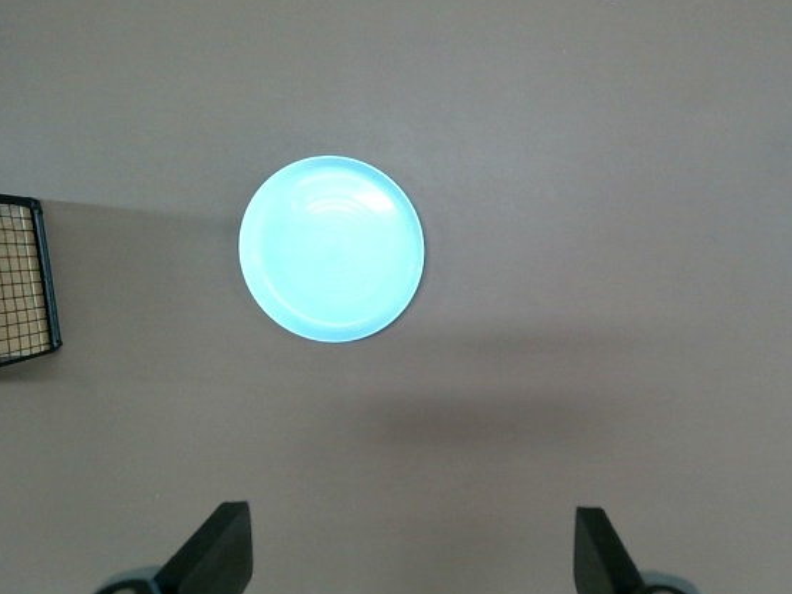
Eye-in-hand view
The Euclidean distance from the gripper fingertips to the plate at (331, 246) is 43.9cm.
